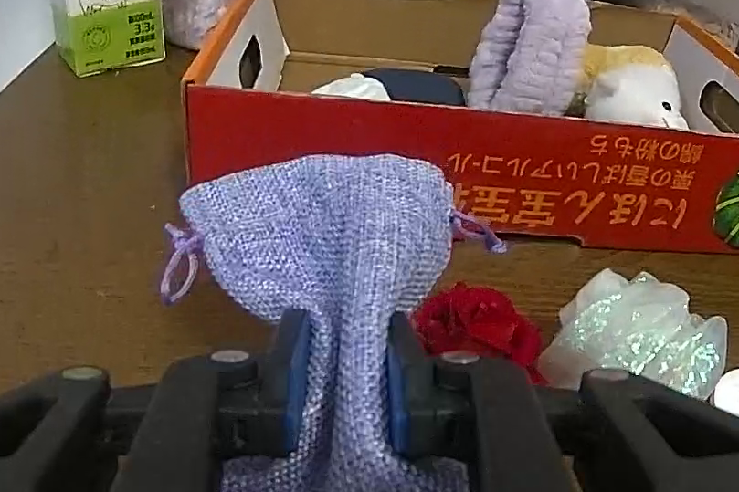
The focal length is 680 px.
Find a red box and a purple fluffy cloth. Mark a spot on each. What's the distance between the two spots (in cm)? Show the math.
Red box: pixel (733, 183), depth ≈ 29.8 cm
Purple fluffy cloth: pixel (531, 52), depth ≈ 37.8 cm
Difference across the image ≈ 11.3 cm
Depth difference = 37.8 - 29.8 = 8.0 cm
Straight-line distance = sqrt(difference across the image^2 + depth difference^2) = sqrt(11.3^2 + 8.0^2) = 13.8 cm
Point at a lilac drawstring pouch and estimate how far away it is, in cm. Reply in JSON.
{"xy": [348, 242], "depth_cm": 17.0}
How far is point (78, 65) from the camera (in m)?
0.47
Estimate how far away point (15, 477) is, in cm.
6.3
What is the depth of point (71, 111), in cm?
42.3
